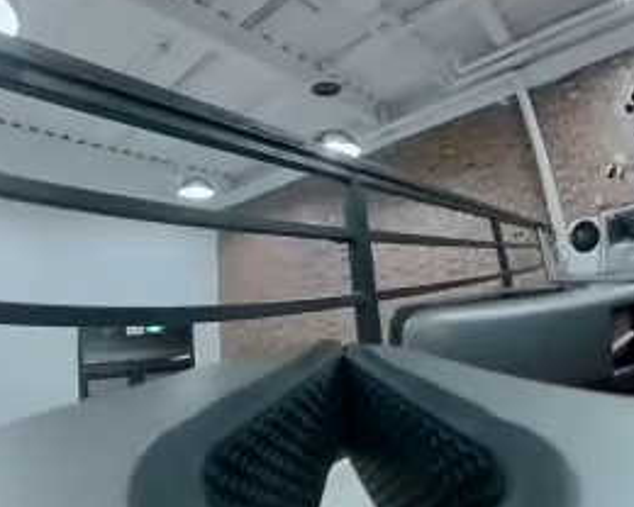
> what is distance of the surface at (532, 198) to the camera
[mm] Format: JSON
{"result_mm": 3664}
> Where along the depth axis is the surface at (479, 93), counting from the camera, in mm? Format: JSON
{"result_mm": 3891}
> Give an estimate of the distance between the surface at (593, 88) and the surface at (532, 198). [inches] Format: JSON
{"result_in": 55.8}
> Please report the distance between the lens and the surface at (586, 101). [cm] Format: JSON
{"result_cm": 315.8}
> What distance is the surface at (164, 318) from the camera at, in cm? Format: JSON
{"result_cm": 69.2}
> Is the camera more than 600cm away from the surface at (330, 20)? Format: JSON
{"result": false}
